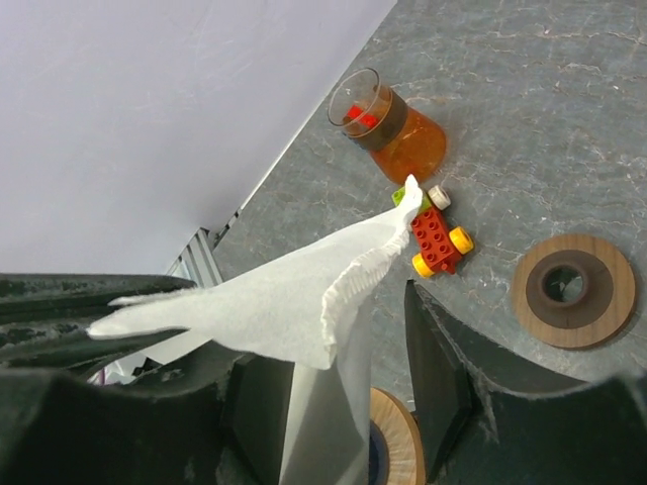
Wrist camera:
Prompt: i need the depth for the spot at 620,149
No need to be exact.
Response: 38 centimetres

Prompt: How far does the spot at 477,147 lie from the point of view of this shot? No need to be exact.
Response: 49 centimetres

Prompt: In terms of distance from the camera, by what margin does the spot at 94,128 exceed the spot at 19,29? No need to be exact.
Response: 10 centimetres

Prompt: Range to the spot at 147,259? No need to be exact.
Response: 87 centimetres

Prompt: What's the depth of the spot at 302,292 in this frame? No need to be exact.
Response: 11 centimetres

Prompt: depth from camera for the spot at 581,291
No need to be exact.
Response: 34 centimetres

